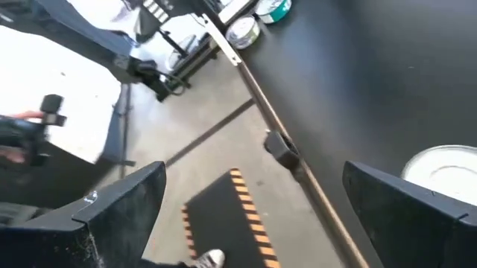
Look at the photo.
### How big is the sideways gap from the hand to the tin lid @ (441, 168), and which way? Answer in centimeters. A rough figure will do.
Estimate: 20 cm right.

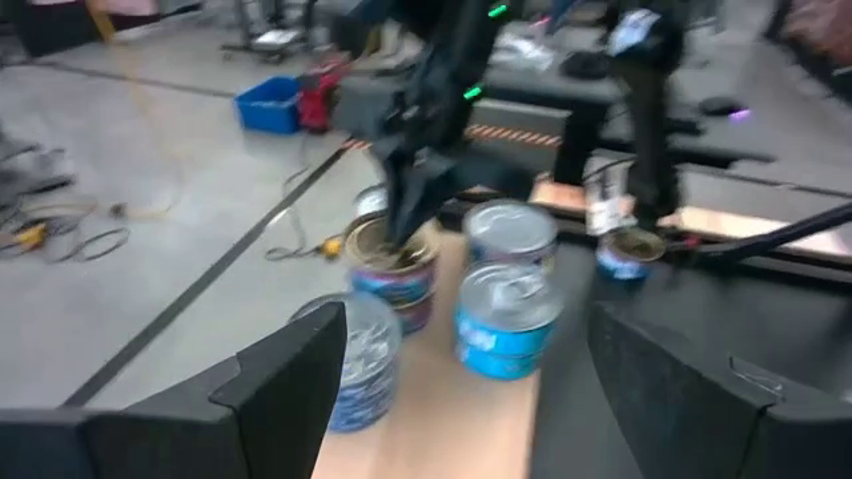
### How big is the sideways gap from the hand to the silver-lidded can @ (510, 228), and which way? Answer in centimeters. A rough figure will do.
Estimate: 7 cm right.

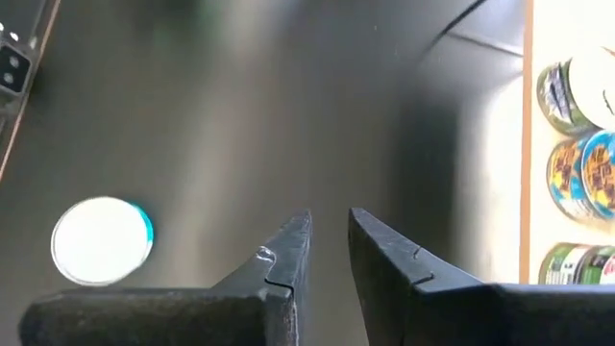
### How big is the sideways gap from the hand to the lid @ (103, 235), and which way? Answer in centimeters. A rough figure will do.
Estimate: 22 cm left.

